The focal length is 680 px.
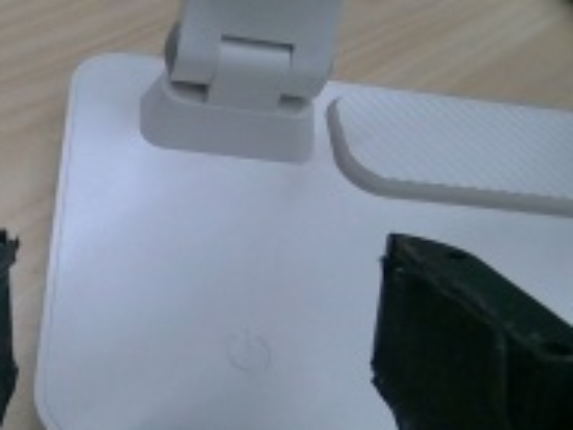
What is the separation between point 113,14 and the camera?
0.784ft

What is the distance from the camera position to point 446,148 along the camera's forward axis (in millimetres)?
205

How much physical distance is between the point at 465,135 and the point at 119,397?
0.130 metres

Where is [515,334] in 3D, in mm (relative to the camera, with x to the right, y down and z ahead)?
(24, 13, 80)

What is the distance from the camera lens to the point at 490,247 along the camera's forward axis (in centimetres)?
19.2

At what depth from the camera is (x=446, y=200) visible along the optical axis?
0.198 m

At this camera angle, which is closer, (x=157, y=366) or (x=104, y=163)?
(x=157, y=366)

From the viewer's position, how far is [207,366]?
0.141 metres

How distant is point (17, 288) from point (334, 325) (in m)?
0.075

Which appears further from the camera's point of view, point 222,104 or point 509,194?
point 509,194

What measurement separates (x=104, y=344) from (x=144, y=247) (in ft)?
0.090

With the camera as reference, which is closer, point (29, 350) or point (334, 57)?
point (29, 350)

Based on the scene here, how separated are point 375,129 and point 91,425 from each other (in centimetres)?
11.8

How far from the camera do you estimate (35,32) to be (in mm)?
219

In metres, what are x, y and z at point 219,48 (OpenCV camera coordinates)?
(-0.017, -0.041, 0.168)

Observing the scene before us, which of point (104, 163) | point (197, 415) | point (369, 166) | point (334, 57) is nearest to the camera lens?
point (197, 415)

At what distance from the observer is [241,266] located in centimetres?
16.1

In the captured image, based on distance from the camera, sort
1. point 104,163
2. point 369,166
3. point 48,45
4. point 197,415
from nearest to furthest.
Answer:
point 197,415 < point 104,163 < point 369,166 < point 48,45

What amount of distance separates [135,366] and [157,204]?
0.148 ft

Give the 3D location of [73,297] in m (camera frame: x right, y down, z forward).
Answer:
(-0.046, 0.018, 0.141)

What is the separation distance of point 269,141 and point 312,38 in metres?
0.029

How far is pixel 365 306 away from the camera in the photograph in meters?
0.165

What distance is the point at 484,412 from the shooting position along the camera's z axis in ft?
0.273
